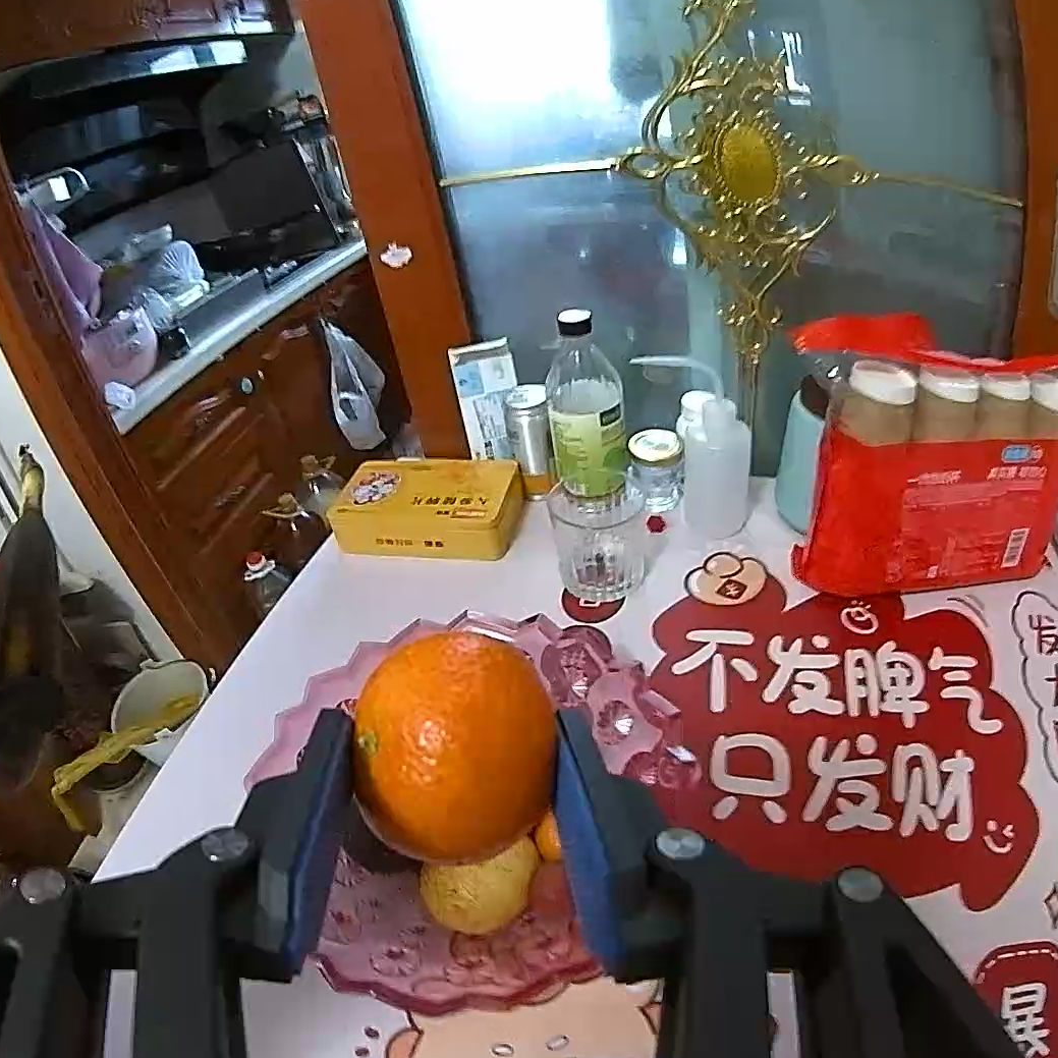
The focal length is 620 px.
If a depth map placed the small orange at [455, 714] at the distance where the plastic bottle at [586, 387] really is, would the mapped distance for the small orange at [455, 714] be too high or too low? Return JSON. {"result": "too high"}
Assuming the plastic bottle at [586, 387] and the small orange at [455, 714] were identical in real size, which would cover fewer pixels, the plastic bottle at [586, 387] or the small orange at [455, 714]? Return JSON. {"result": "the plastic bottle"}
